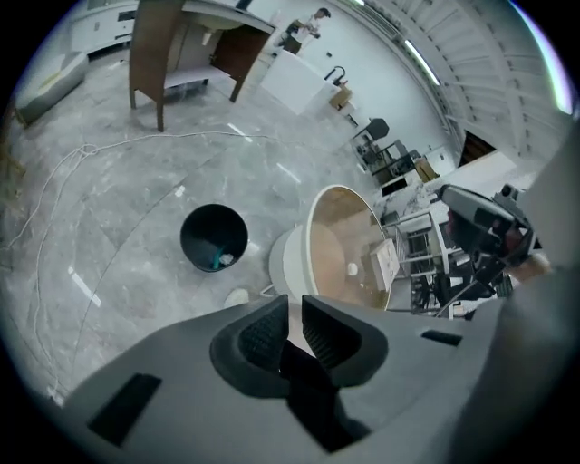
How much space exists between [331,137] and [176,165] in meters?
2.09

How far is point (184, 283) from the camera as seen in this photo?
472 millimetres

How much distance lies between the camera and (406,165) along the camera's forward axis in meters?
2.10

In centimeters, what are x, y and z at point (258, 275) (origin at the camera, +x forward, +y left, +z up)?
(67.6, 16.8, -23.0)

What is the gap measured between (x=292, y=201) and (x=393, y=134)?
477.7 centimetres

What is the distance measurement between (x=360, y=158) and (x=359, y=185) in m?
1.03

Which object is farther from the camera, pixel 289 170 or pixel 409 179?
pixel 409 179

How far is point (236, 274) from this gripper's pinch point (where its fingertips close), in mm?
594

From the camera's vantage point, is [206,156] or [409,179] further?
[409,179]

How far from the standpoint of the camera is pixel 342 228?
699mm

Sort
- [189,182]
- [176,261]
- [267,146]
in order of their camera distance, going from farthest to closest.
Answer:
[267,146]
[189,182]
[176,261]

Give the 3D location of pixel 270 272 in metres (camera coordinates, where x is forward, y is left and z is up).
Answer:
(0.663, 0.105, -0.210)

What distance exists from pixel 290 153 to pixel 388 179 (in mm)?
2855

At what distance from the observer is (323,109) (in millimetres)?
2222

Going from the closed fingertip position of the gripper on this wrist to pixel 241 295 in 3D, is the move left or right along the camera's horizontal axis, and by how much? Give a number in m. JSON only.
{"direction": "left", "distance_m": 0.235}

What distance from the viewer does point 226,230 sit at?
21.88 inches

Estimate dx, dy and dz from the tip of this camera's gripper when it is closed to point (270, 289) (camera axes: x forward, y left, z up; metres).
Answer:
(0.571, 0.118, -0.257)

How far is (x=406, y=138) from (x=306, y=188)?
470.3cm

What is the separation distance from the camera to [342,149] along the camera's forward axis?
1904 millimetres

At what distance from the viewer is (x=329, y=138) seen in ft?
5.84

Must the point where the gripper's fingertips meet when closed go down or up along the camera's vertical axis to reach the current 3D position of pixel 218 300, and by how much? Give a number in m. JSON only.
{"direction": "down", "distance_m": 0.260}

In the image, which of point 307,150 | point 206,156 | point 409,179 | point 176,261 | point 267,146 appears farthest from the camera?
point 409,179

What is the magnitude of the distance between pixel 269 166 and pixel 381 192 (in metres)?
1.92

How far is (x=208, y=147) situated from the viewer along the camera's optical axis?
69.2cm

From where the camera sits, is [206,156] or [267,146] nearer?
[206,156]

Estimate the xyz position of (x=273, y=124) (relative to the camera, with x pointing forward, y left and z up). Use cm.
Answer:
(111.4, 17.5, 101.2)

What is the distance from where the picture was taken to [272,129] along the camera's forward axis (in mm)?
1081
